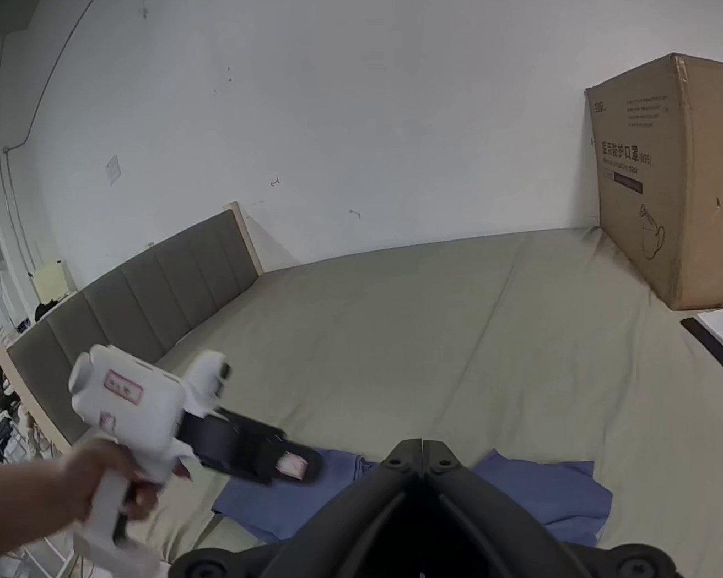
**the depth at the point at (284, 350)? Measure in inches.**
The distance between the lens and the point at (284, 350) is 28.7 in.

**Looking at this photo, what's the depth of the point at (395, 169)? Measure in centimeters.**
From where the picture was taken, the point at (395, 169) is about 110.9 cm away.

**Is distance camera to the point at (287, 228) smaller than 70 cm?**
nope

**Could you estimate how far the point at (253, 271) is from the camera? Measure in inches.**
Measured from the camera, the point at (253, 271) is 58.9 in away.

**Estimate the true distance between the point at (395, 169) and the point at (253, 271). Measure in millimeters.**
The point at (253, 271) lies at a distance from the point at (395, 169) of about 834 mm.

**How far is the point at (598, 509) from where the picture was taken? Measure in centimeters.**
Measured from the camera, the point at (598, 509) is 19.2 cm away.

